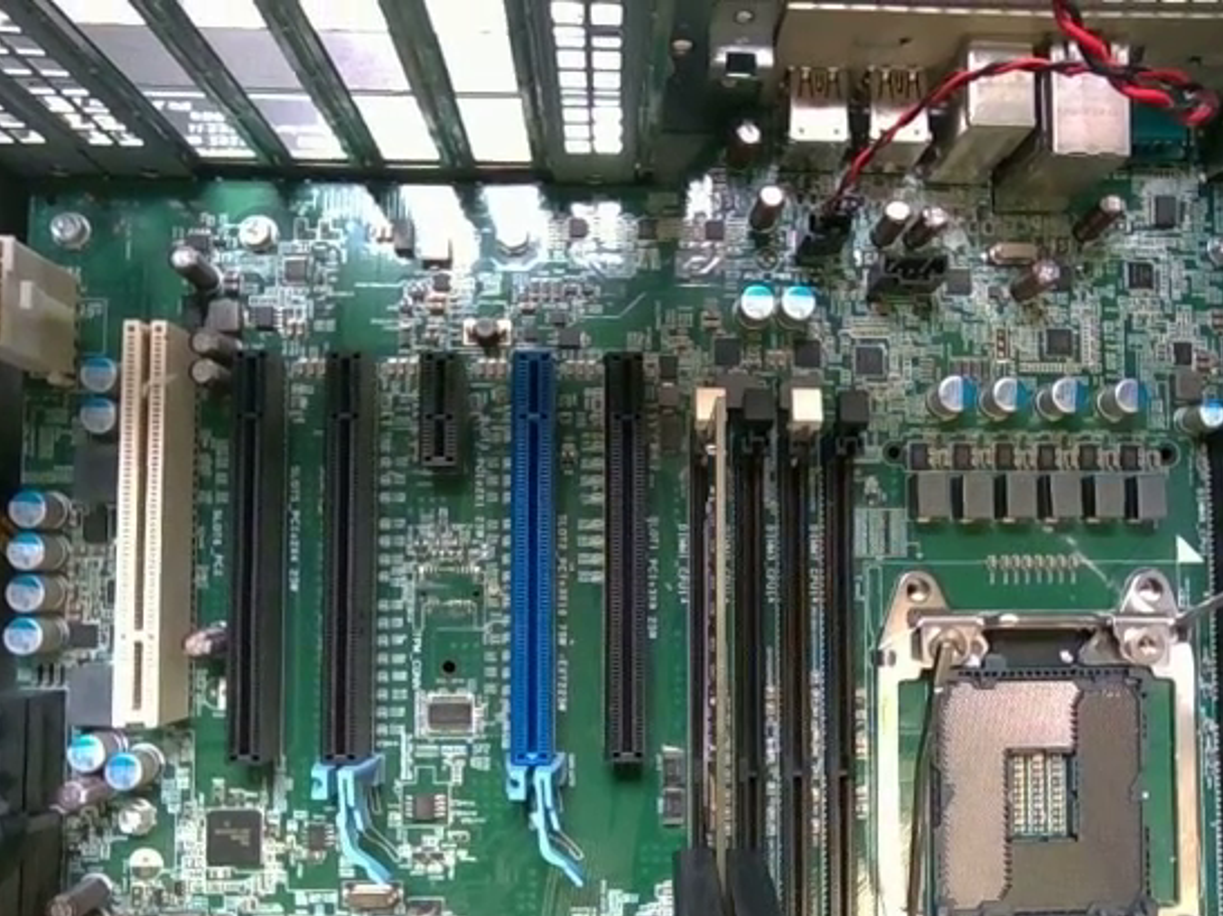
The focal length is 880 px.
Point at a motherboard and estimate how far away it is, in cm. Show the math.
Pixel: (498, 543)
Opposite edges: (7, 635), (1211, 586)
Apparent size = sqrt((1211 - 7)**2 + (635 - 586)**2) = 1205 px
True size ~ 27.4 cm
Depth = focal length * true size / apparent size = 880 * 27.4 / 1205 = 20.0 cm
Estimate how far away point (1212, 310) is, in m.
0.21
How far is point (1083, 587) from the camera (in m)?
0.21
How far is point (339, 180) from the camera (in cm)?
20.5
